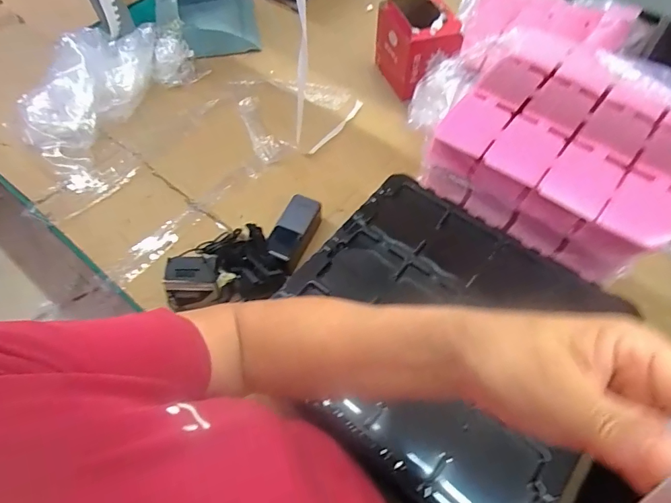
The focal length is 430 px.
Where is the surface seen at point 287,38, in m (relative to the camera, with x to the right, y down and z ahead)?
(-0.128, -0.563, 1.131)

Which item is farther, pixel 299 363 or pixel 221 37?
pixel 221 37

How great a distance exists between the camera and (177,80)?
95.3 centimetres

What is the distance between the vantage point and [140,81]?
0.91 m

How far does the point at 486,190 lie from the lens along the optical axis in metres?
0.65

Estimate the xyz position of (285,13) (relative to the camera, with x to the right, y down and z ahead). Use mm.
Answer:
(-134, -640, 1148)

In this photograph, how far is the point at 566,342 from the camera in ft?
0.61

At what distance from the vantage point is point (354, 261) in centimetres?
58.7

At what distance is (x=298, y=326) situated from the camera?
0.31 m

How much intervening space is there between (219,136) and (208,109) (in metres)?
0.08

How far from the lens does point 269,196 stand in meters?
0.79

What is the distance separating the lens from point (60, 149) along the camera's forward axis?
0.82 meters

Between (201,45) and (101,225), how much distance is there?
500mm

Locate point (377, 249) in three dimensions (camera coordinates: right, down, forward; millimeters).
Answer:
(58, -2, 582)

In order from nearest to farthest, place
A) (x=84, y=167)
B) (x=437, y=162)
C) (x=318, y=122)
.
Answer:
(x=437, y=162) < (x=84, y=167) < (x=318, y=122)

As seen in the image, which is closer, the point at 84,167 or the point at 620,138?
the point at 620,138

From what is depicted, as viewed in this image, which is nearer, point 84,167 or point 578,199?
point 578,199

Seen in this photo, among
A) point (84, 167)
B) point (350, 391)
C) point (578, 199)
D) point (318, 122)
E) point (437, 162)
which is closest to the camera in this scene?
point (350, 391)

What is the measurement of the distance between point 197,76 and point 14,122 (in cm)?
38.0

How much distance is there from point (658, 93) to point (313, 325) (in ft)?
2.11

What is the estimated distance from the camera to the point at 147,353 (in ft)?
0.91

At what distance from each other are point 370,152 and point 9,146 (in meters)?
0.74

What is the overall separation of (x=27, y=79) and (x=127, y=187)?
15.27 inches
